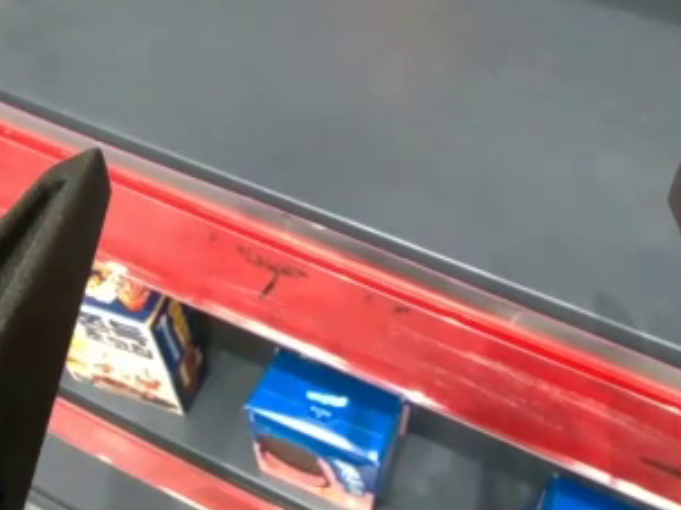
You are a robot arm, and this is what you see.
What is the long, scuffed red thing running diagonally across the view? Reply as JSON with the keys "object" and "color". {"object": "front edge of a shelf", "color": "red"}
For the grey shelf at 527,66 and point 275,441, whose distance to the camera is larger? point 275,441
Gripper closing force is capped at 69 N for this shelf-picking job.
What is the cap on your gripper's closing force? 69 N
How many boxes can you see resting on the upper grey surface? I can see zero boxes on the upper grey surface.
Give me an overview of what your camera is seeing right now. I'm looking down at grey shelves with red front edges. The upper shelf looks empty, while the one below it holds some small boxes, including blue ones. Dark parts of my gripper show at the left and right edges of the view.
